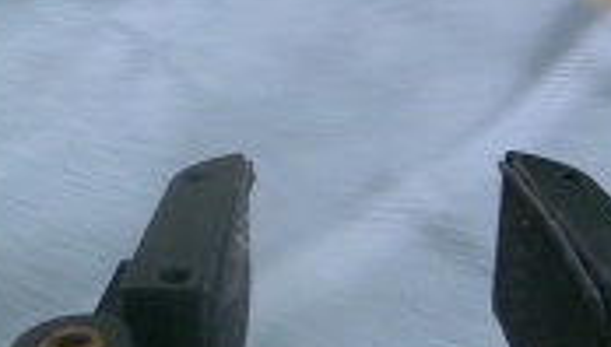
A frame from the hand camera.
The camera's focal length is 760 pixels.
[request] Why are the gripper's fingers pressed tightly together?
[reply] The fingers are not pressed together; they are held apart with an open gap between them.
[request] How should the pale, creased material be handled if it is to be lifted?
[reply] Pinch a raised fold gently.
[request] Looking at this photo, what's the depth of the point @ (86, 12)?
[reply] 252 millimetres
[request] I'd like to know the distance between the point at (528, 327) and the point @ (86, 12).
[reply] 202 millimetres
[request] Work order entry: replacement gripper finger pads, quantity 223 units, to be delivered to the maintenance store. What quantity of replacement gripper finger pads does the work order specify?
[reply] The work order specifies 223 units.
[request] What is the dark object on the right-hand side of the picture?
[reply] It is one of the gripper's jaws.
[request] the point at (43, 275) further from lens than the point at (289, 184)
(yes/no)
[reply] No
